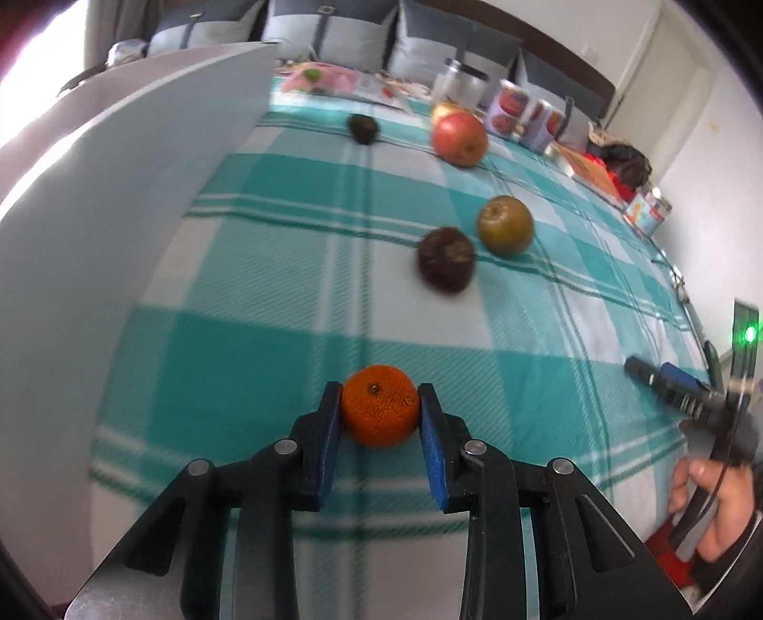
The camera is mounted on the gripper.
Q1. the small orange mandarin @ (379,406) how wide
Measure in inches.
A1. I'd put it at 1.2 in.

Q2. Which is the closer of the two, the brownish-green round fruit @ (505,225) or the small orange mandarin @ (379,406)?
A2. The closer one is the small orange mandarin.

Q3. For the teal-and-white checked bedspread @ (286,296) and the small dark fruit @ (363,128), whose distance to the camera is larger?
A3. The small dark fruit is further away.

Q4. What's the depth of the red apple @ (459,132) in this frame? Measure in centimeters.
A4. About 26.7 cm.

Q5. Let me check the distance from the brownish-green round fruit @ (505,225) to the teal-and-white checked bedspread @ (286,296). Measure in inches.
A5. About 6.3 in, straight-line.

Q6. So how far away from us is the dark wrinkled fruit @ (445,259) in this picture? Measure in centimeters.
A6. The dark wrinkled fruit @ (445,259) sits about 17.2 cm away.

